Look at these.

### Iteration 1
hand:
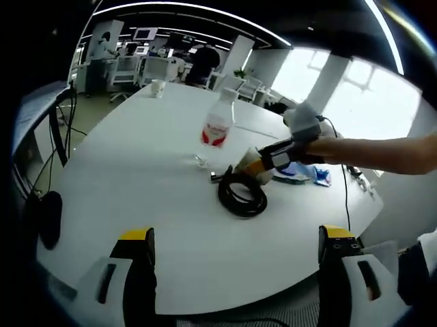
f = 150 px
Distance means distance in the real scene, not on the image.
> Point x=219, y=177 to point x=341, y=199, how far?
549mm
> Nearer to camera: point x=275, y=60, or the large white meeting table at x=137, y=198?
the large white meeting table at x=137, y=198
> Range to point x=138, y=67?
1665mm
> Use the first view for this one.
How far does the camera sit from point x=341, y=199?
484mm

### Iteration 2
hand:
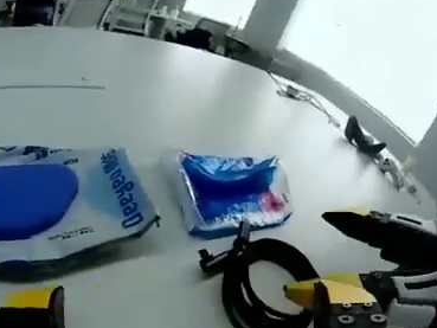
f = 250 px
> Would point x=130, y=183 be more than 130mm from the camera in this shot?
yes
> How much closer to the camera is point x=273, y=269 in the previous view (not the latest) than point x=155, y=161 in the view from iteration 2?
73mm
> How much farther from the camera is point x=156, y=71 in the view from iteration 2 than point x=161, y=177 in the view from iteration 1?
279mm
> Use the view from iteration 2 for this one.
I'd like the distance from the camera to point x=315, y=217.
314mm
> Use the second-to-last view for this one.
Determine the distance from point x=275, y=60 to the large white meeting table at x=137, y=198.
5582mm
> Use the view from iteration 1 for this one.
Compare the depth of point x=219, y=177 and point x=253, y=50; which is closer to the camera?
point x=219, y=177
